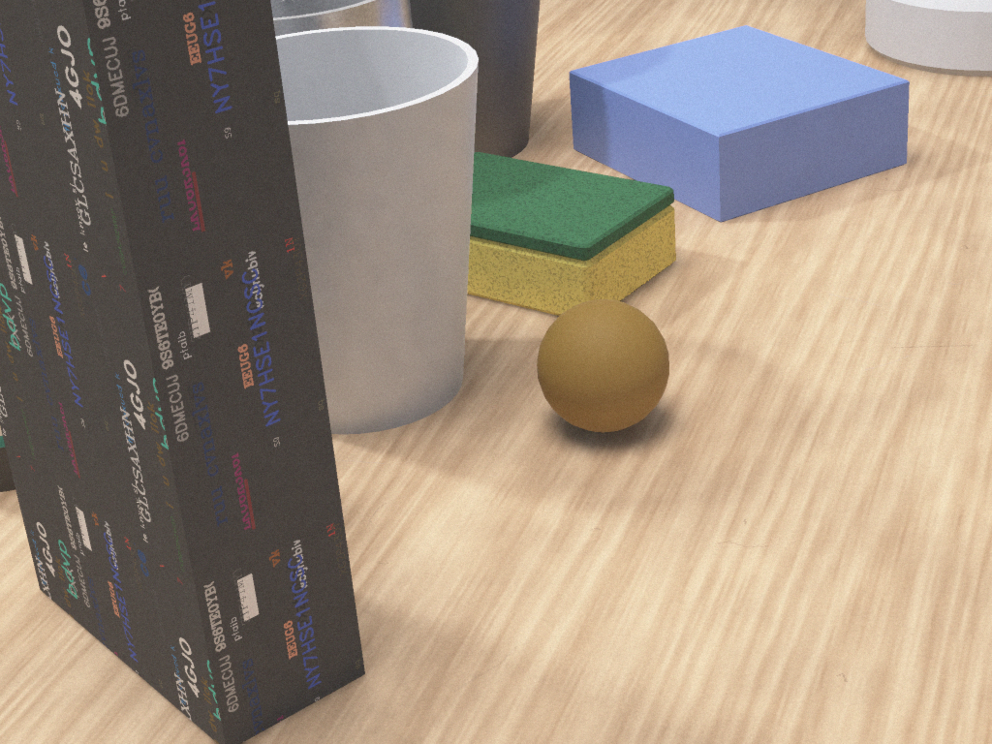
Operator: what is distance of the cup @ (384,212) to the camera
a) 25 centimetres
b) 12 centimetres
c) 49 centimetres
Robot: c
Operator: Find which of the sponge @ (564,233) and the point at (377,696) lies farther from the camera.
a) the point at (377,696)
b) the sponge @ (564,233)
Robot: b
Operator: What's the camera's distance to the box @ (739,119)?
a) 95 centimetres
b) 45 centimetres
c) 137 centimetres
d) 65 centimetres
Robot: d
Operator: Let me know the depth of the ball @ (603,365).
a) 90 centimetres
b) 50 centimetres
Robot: b
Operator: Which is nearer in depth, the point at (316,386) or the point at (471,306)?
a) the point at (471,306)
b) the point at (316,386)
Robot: b
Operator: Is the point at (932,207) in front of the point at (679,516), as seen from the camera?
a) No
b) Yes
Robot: a
